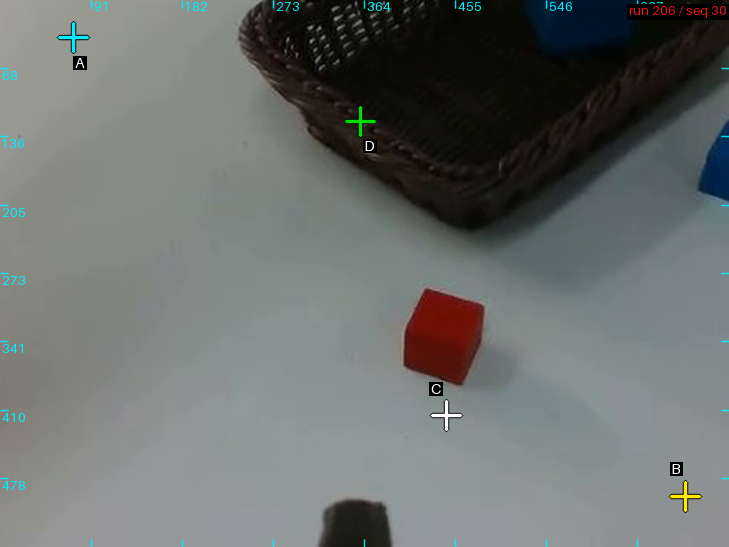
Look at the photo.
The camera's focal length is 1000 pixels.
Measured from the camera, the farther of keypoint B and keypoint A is keypoint A.
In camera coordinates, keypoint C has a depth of 46.0 centimeters.
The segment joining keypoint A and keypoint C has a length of 37.6 centimeters.
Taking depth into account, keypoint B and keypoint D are 23.0 centimeters apart.
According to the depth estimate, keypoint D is 50.5 centimeters from the camera.
